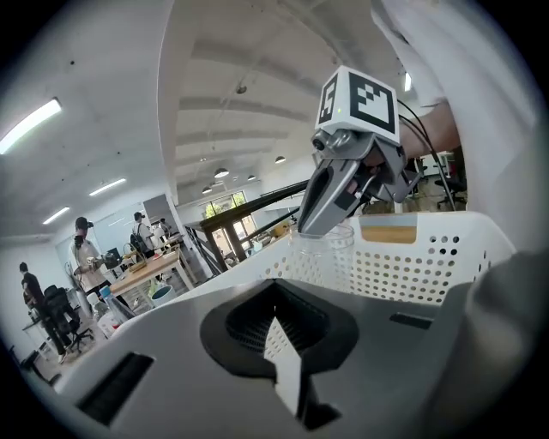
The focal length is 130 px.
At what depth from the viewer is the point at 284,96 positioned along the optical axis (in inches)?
119.67

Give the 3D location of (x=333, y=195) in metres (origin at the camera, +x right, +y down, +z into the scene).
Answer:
(0.058, -0.021, 0.118)

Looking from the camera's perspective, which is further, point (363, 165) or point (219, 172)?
point (219, 172)

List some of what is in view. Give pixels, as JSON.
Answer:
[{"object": "basket", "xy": [412, 256]}, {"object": "cup", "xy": [327, 253]}]

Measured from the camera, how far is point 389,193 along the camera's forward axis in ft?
0.398

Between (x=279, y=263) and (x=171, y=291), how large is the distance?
0.391 meters

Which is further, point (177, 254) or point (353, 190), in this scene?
point (177, 254)

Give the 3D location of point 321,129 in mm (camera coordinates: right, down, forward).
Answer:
(56, -103, 130)

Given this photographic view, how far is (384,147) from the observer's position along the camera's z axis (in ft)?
0.274

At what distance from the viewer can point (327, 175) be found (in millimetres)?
157

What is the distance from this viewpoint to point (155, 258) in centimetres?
124.8

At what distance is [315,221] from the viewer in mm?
133

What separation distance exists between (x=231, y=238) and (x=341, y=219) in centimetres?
81.7

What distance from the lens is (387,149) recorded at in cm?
8.4

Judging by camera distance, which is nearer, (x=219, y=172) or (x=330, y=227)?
(x=330, y=227)

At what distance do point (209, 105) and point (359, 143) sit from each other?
3.861m

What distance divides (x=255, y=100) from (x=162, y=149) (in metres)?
3.032

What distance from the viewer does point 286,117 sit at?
4.209 m
